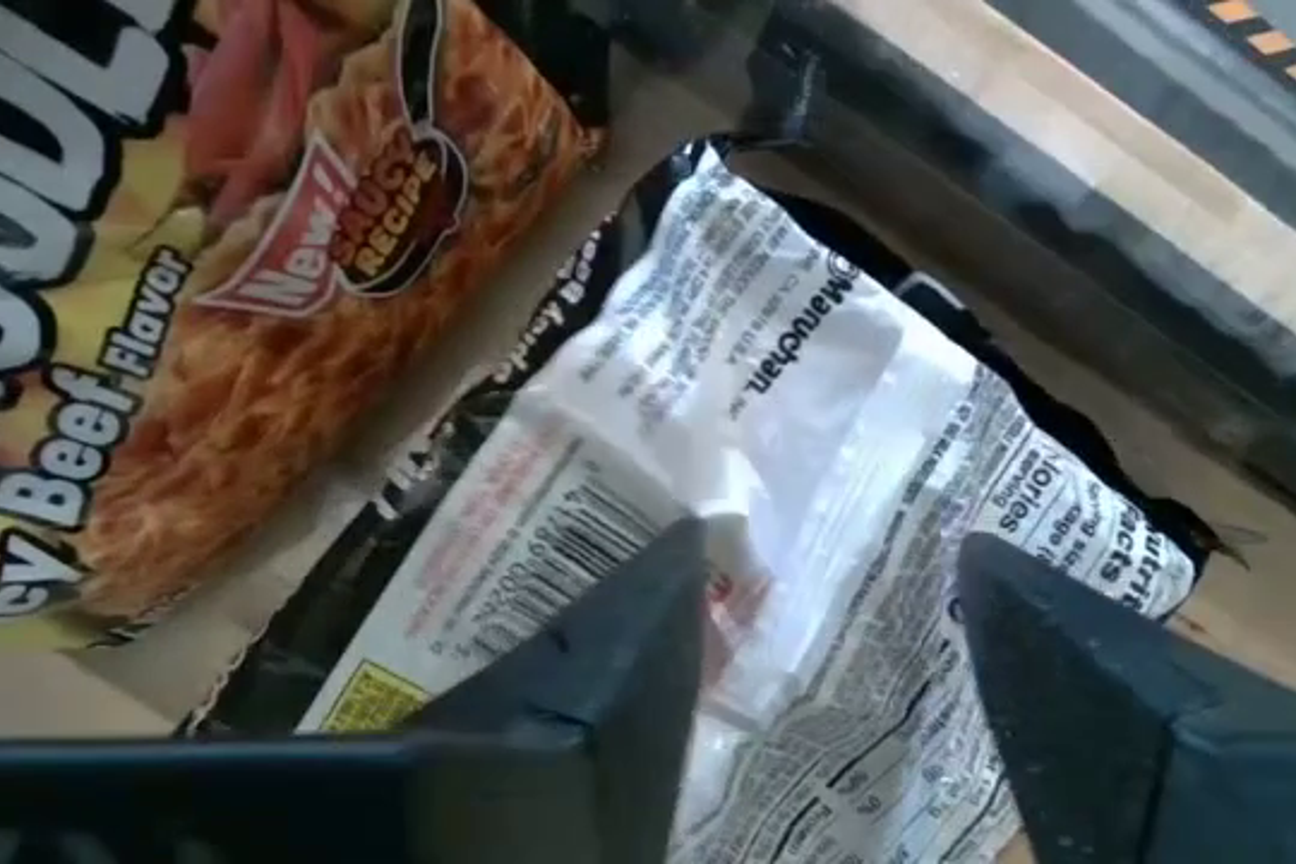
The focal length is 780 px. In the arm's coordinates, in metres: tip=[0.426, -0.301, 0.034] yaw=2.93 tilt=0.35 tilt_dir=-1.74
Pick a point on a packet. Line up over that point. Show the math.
Packet: pixel (277, 164)
Where the gripper would land: (839, 563)
Offset right in the image ≈ -0.068 m
Offset up in the image ≈ 0.049 m
Image right, in the arm's axes = (cos(yaw), sin(yaw)) = (cos(2.93), sin(2.93)) = (-0.978, 0.210)
Image up, in the arm's axes = (-sin(yaw), cos(yaw)) = (-0.210, -0.978)
Move = offset right * image right + offset up * image up = -0.068 * (-0.978, 0.210) + 0.049 * (-0.210, -0.978) = (0.056, -0.062) m
Target = tip + move = (0.426, -0.301) + (0.056, -0.062) = (0.482, -0.363) m
Length of the move = sqrt(0.056^2 + (-0.062)^2) = 0.084 m
Lined up already (within 0.02 m)? 0.084 >= 0.02, so no
